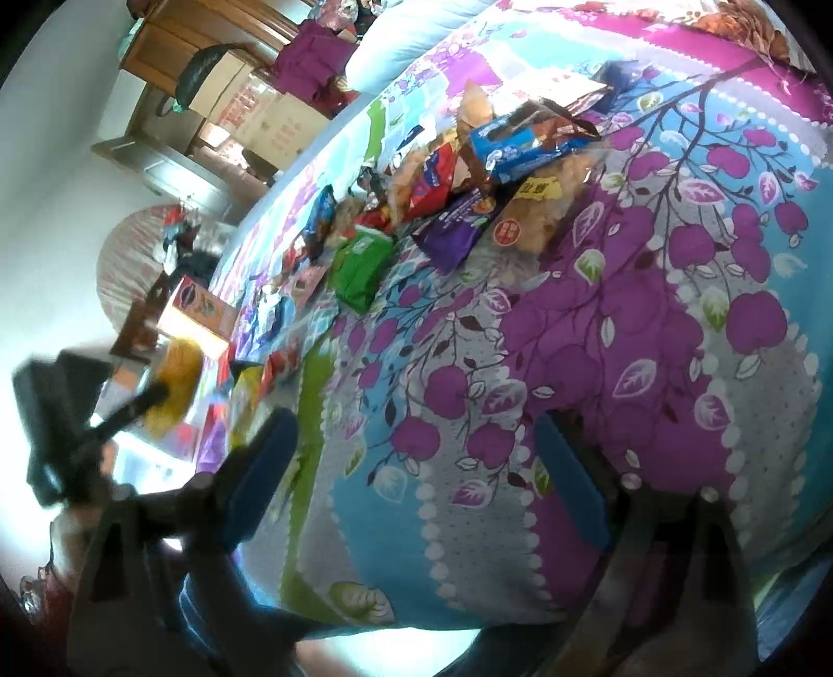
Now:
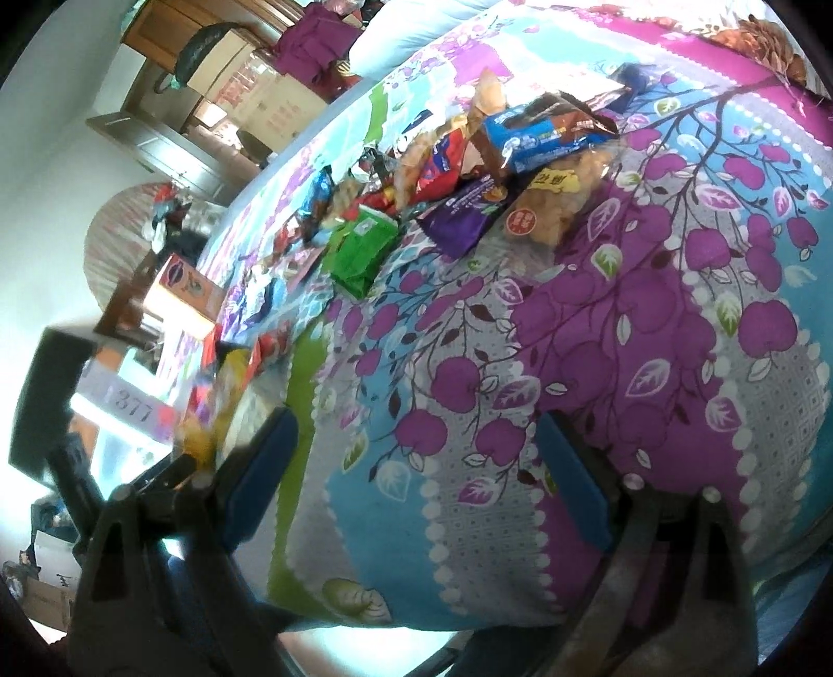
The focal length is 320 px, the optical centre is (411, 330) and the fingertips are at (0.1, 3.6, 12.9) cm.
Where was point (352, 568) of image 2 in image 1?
[353, 569]
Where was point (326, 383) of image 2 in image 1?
[333, 396]
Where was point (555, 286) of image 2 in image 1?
[540, 294]
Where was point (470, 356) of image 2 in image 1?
[460, 364]
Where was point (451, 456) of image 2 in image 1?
[444, 460]
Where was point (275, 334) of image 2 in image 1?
[285, 351]
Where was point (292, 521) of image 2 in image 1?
[302, 528]
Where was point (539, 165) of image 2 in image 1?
[523, 174]
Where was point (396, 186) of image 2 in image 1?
[390, 204]
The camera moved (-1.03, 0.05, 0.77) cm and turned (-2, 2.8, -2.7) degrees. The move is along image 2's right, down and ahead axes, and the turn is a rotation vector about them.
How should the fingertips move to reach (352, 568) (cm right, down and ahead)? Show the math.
Same point in image 1: (353, 569)
Lens distortion: large, but it mostly cancels out here
Corrected for the turn = (353, 569) rotated by (2, -2.8, 2.7) degrees = (328, 551)
Shift in x = 328 - 352 = -24 px
Pixels from centre = 328 - 411 = -83 px
Depth = (focal length × move right - pixels from centre × move ahead) / shift = (320 × (-1.03) - (-83) × 0.77) / (-24) = (-329.6 - (-63.91)) / (-24) = -265.69 / (-24) = 11.1 cm
Right of the camera ≈ -2.6 cm
Down from the camera ≈ 10.6 cm
From the fingertips = (right, down, depth) - fingertips = (-2.6, 10.6, 11.1) - (0.1, 3.6, 12.9) = (-2.7, 7.0, -1.8) cm
Would closing now pinch that exact spot? no
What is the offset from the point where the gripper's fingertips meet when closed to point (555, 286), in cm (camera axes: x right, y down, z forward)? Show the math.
Same point in image 1: (540, 294)
Lens distortion: too large to triangulate
Depth ≈ 12.3 cm
Right of the camera ≈ 6.0 cm
Down from the camera ≈ -1.8 cm
From the fingertips = (right, down, depth) - fingertips = (6.0, -1.8, 12.3) - (0.1, 3.6, 12.9) = (5.9, -5.4, -0.6) cm
Would closing now pinch that exact spot? no
